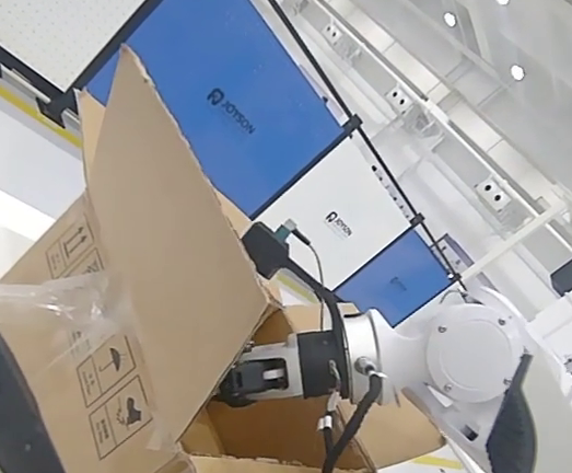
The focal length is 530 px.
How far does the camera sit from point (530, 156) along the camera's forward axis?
8286mm

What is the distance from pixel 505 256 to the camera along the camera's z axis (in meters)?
8.043

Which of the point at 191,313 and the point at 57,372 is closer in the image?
the point at 191,313

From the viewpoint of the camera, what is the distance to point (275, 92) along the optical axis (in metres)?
3.120

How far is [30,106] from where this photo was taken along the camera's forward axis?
2.494 meters

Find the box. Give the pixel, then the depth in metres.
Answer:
(162,251), 0.334 metres

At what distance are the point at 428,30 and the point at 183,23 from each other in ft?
23.501

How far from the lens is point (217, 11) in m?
2.672

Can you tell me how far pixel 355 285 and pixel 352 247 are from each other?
0.563 m

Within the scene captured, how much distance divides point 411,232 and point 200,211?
4487 millimetres

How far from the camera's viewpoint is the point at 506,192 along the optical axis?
7.916m

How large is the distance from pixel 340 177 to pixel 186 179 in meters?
3.536

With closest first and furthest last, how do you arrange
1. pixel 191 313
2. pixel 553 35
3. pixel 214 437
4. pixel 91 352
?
1. pixel 191 313
2. pixel 91 352
3. pixel 214 437
4. pixel 553 35

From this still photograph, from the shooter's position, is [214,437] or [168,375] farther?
[214,437]

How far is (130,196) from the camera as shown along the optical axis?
0.376m

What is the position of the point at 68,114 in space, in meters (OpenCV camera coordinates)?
(-1.097, -0.612, 2.716)

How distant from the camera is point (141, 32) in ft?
8.476

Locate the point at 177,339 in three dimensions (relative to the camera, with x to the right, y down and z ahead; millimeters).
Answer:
(-63, 60, 300)
